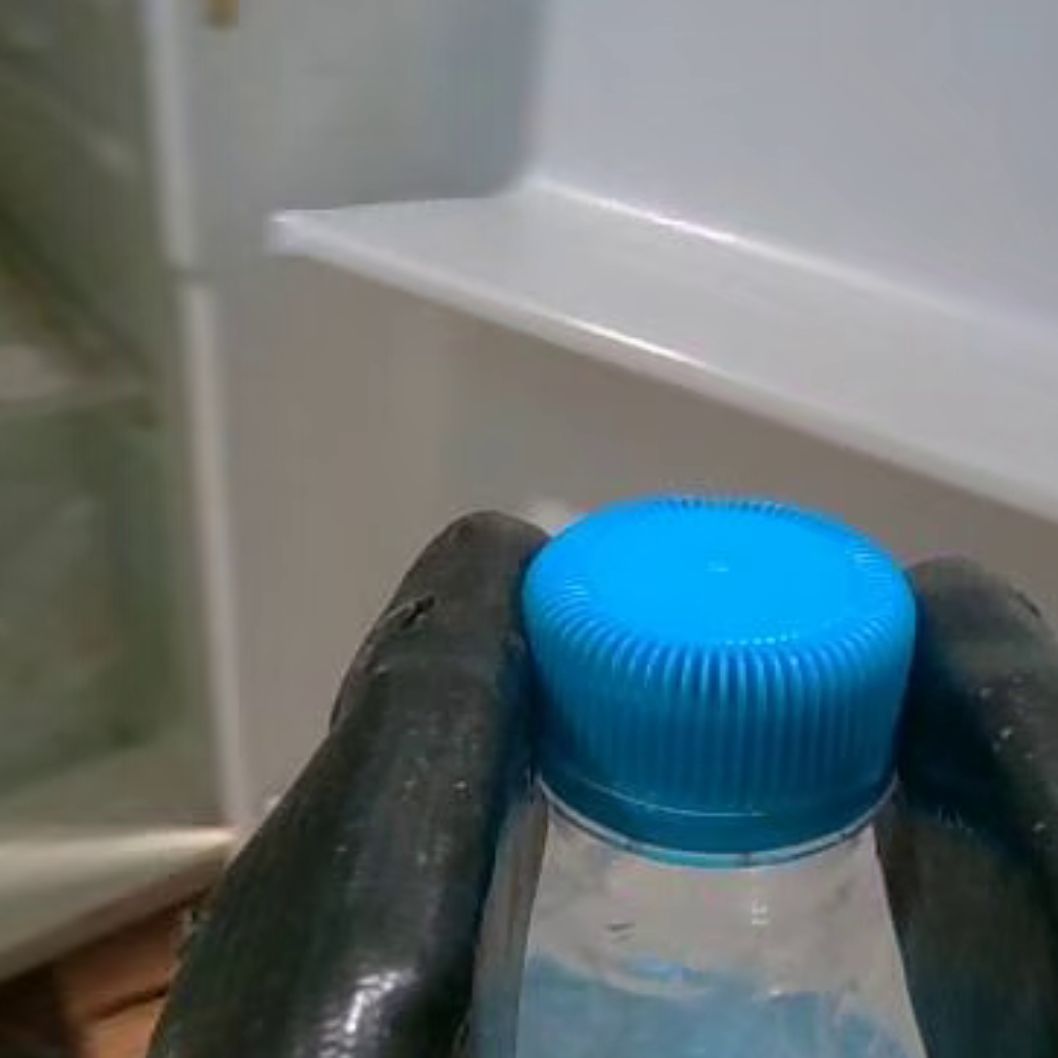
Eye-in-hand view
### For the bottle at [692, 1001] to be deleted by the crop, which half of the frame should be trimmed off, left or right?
right

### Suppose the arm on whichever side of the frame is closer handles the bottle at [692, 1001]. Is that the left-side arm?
no

